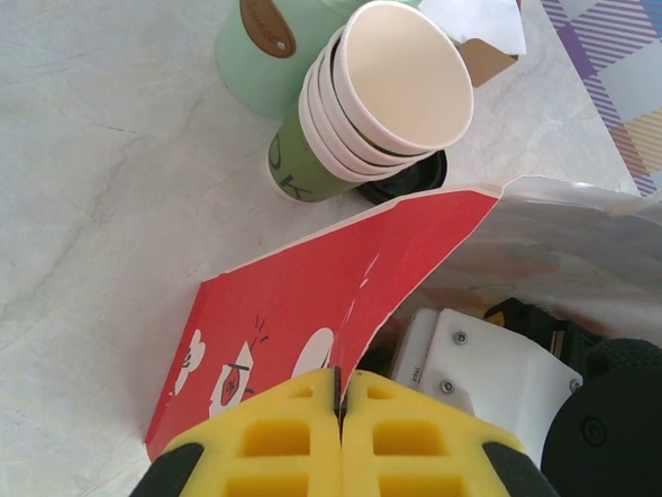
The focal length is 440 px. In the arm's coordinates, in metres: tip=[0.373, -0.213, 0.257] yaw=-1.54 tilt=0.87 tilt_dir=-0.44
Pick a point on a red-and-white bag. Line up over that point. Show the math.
Red-and-white bag: at (323, 295)
Where the gripper would land: (177, 376)
Offset right in the picture ~ 0.005 m
Offset up in the picture ~ 0.025 m
Picture right, in the arm's axes = (cos(yaw), sin(yaw)) = (cos(-1.54), sin(-1.54)) = (0.031, -1.000)
Picture up, in the arm's axes = (-sin(yaw), cos(yaw)) = (1.000, 0.031)
Move = offset right * picture right + offset up * picture up = 0.005 * (0.031, -1.000) + 0.025 * (1.000, 0.031) = (0.025, -0.004) m
Goal = tip + move = (0.373, -0.213) + (0.025, -0.004) = (0.398, -0.217) m
Distance to move = sqrt(0.025**2 + (-0.004)**2) = 0.025 m
Lined up before moving (within 0.02 m)? 0.025 >= 0.02, so no
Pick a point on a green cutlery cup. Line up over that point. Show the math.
Green cutlery cup: at (255, 35)
Where the gripper would land: (177, 376)
Offset right in the picture ~ 0.020 m
Offset up in the picture ~ 0.219 m
Picture right, in the arm's axes = (cos(yaw), sin(yaw)) = (cos(-1.54), sin(-1.54)) = (0.031, -1.000)
Picture up, in the arm's axes = (-sin(yaw), cos(yaw)) = (1.000, 0.031)
Move = offset right * picture right + offset up * picture up = 0.020 * (0.031, -1.000) + 0.219 * (1.000, 0.031) = (0.220, -0.013) m
Goal = tip + move = (0.373, -0.213) + (0.220, -0.013) = (0.593, -0.226) m
Distance to move = sqrt(0.220**2 + (-0.013)**2) = 0.220 m
Lined up before moving (within 0.02 m)? 0.220 >= 0.02, so no
